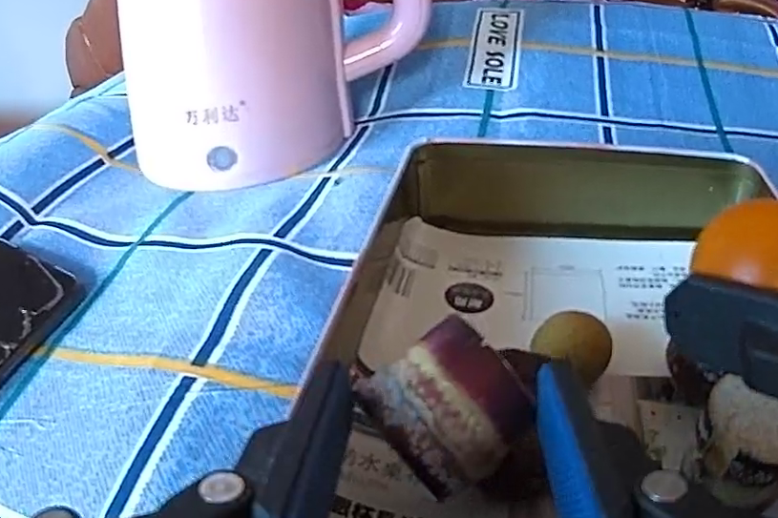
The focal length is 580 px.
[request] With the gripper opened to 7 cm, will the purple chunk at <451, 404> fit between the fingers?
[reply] yes
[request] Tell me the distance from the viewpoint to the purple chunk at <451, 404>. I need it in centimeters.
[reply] approx. 11.4 cm
